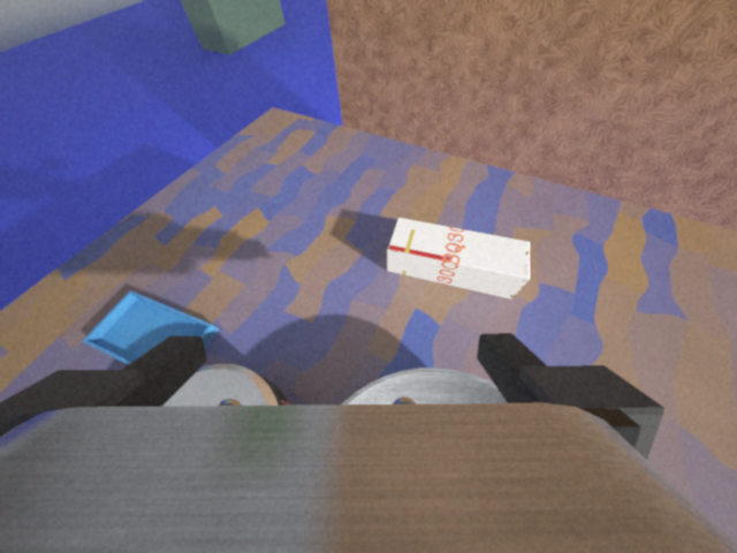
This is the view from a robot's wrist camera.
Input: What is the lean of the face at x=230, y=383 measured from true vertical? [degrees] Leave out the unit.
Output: 90
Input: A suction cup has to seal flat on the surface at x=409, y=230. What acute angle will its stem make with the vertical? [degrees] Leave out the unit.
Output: 0
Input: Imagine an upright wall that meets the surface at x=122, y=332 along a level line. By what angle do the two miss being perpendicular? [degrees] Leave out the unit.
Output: 0
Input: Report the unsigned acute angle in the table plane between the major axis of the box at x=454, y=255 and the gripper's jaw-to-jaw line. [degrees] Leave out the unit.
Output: 18
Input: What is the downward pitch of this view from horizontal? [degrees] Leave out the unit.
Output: 58
